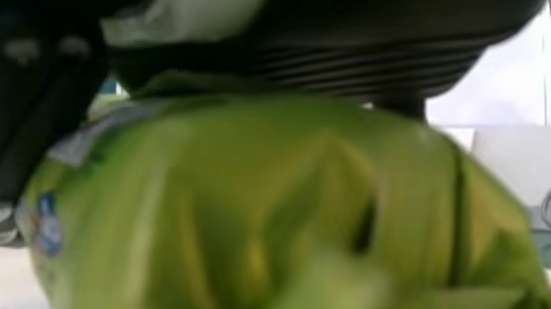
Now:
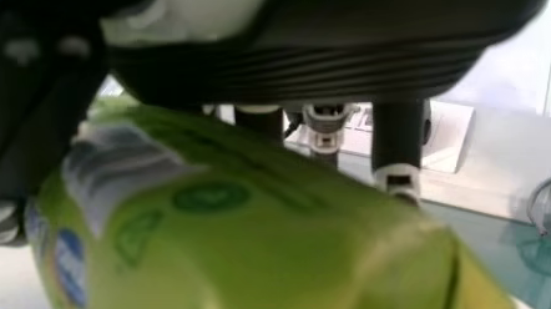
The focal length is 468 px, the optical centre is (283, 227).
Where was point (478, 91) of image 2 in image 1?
[476, 113]
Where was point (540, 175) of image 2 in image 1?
[550, 181]
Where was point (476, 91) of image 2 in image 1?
[475, 113]
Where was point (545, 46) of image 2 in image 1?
[535, 63]
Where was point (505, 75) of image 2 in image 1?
[501, 95]
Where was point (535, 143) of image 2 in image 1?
[540, 153]
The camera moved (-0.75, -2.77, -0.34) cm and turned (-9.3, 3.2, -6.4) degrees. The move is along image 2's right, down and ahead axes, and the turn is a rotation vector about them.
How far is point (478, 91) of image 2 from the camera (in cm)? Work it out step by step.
Same point in image 1: (476, 113)
Lens distortion: too large to triangulate
Estimated depth ≈ 43.8 cm
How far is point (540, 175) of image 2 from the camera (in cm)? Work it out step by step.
Same point in image 1: (550, 181)
Lens distortion: too large to triangulate
Estimated depth ≈ 36.1 cm
